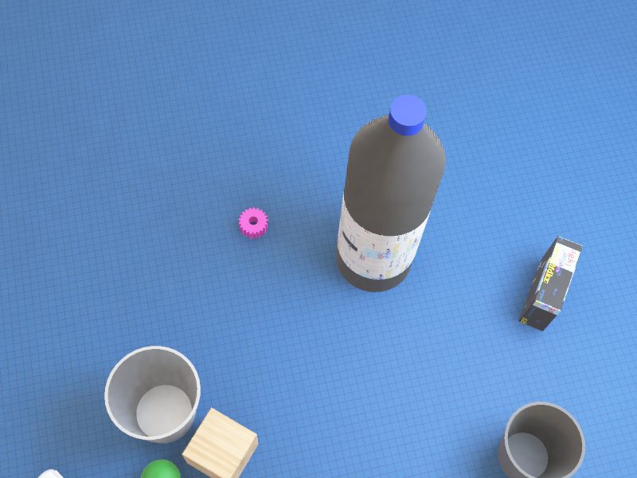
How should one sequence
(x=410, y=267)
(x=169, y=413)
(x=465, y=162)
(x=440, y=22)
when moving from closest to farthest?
(x=169, y=413)
(x=410, y=267)
(x=465, y=162)
(x=440, y=22)

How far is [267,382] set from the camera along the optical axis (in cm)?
94.1

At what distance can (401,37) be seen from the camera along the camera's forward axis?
1130mm

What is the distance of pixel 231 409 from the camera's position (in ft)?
3.04

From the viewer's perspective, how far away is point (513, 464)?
836 millimetres

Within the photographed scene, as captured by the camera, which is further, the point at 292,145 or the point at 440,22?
the point at 440,22

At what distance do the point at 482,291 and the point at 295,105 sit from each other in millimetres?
323

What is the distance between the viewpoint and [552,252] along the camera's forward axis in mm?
937

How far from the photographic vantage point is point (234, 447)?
2.818ft

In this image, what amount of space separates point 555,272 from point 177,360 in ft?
1.33

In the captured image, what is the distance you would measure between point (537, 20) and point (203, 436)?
688mm

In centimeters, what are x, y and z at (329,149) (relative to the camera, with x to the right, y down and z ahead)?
(1.3, -10.8, 105.9)

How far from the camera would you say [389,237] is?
2.782 ft

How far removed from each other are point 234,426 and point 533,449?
31.5 centimetres

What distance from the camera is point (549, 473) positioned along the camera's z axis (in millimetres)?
885

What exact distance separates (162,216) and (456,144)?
36.4cm

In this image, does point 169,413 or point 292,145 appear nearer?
point 169,413

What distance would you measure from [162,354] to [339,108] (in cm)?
39.4

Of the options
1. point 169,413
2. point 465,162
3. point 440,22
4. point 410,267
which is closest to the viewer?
point 169,413

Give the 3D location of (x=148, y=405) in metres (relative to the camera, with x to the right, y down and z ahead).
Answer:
(-0.179, 0.176, 0.922)

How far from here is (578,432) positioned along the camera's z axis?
0.85 m

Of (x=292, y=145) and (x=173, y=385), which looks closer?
(x=173, y=385)

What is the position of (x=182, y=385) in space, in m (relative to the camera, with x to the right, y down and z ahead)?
(-0.142, 0.153, 0.915)
